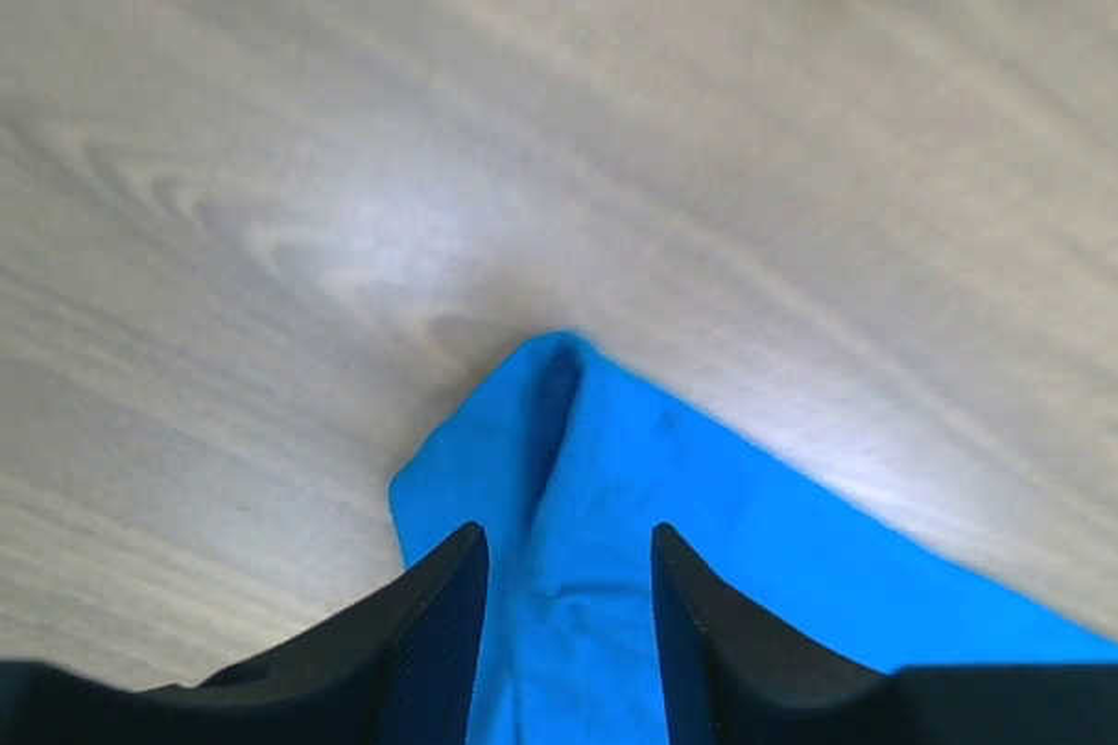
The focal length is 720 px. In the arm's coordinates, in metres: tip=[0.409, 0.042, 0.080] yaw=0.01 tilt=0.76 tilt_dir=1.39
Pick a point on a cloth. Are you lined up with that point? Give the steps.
Cloth: at (567, 452)
Spot straight below the gripper: (536, 475)
Error right in the image ≈ 0.009 m
Error up in the image ≈ 0.007 m
Image right, in the arm's axes = (cos(yaw), sin(yaw)) = (cos(0.01), sin(0.01)) = (1.000, 0.010)
Image up, in the arm's axes = (-sin(yaw), cos(yaw)) = (-0.010, 1.000)
Move = error right × image right + error up × image up = 0.009 × (1.000, 0.010) + 0.007 × (-0.010, 1.000) = (0.009, 0.007) m
New position = tip + move = (0.409, 0.042) + (0.009, 0.007) = (0.418, 0.049) m
Distance to move = √(0.009² + 0.007²) = 0.011 m
Lined up (within 0.02 m)? 0.011 < 0.02, so yes
